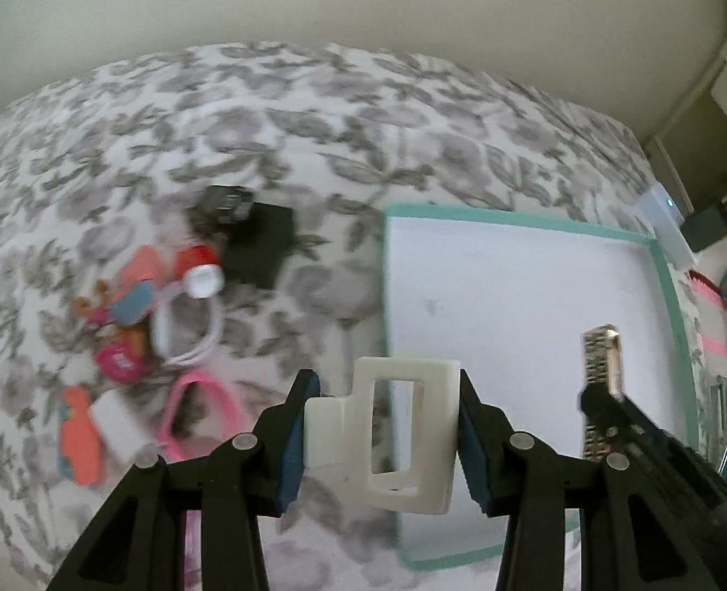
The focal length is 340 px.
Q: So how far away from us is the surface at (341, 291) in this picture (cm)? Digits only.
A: 23.1
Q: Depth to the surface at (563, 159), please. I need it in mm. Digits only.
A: 309
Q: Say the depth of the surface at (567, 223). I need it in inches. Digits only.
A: 9.4
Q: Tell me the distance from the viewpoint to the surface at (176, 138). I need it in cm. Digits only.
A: 27.1
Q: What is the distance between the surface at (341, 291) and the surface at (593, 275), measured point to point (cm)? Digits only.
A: 22.3
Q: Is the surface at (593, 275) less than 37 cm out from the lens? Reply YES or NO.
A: YES
